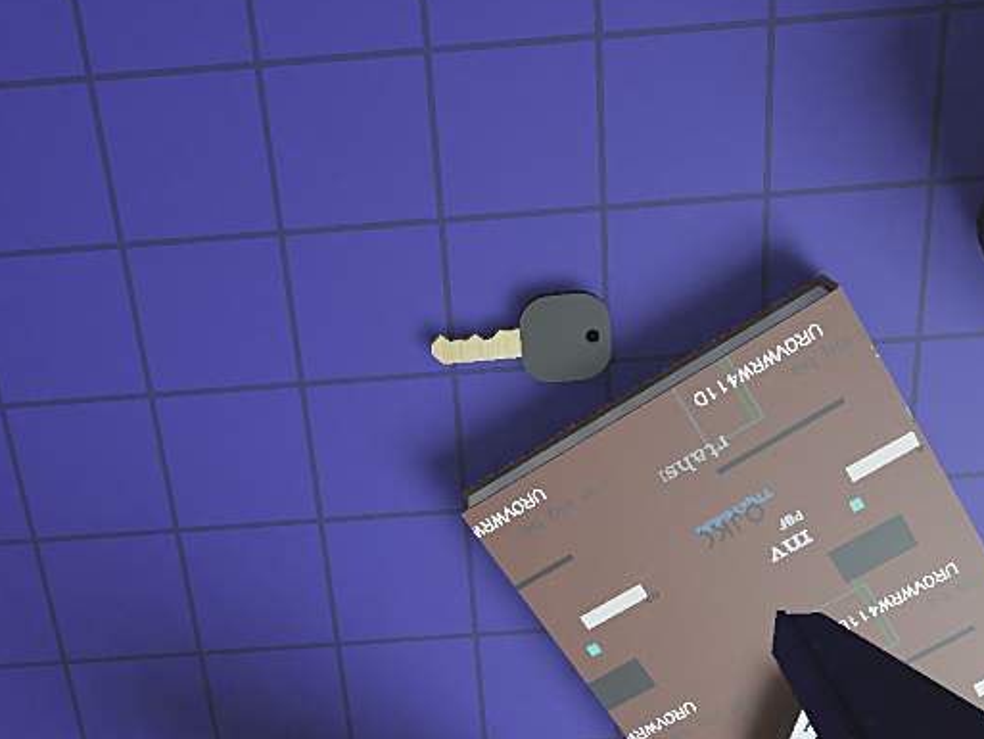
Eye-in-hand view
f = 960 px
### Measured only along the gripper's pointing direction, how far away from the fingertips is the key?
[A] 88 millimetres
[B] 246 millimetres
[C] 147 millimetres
[C] 147 millimetres

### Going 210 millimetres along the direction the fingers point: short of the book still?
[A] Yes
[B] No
[B] No

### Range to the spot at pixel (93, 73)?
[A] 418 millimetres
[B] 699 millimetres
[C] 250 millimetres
[C] 250 millimetres

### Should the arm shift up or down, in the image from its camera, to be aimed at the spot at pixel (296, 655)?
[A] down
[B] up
[A] down

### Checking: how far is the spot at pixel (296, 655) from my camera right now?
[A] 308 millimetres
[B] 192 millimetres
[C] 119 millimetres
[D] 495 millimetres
[A] 308 millimetres

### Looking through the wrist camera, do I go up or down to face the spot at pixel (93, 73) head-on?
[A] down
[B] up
[B] up

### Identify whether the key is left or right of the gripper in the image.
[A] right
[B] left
[A] right

